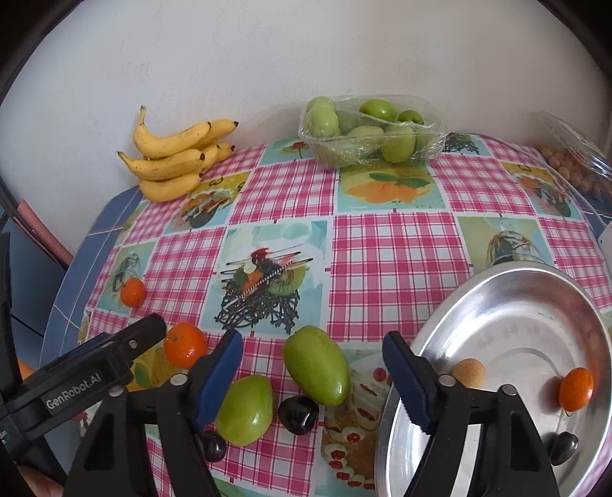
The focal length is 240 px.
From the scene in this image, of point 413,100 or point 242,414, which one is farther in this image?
point 413,100

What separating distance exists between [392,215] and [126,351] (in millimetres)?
236

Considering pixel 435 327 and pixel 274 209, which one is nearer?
pixel 435 327

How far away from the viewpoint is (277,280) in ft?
0.681

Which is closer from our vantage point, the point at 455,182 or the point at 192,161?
the point at 455,182

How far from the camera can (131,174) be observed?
442 millimetres

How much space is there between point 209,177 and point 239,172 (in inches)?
2.59

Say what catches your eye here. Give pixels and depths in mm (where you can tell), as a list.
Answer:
- metal bowl [497,298]: 136 mm
- long green fruit [316,364]: 131 mm
- tabletop [398,245]: 198 mm
- dark cherry [562,447]
- small orange fruit [576,388]
- pale tan ball [469,372]: 115 mm

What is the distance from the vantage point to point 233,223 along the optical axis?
26.1 centimetres

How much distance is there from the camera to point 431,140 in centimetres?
21.7

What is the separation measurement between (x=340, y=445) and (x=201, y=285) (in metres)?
0.196

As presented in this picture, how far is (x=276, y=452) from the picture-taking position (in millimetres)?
130

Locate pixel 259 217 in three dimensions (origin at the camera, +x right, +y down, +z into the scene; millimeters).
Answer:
(-57, -58, 254)

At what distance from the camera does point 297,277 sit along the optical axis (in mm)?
204

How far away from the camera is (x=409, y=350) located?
89mm

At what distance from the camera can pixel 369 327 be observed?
0.168 metres

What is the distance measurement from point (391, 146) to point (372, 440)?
287 millimetres

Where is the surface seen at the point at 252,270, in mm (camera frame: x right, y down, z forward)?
(-55, 1, 221)
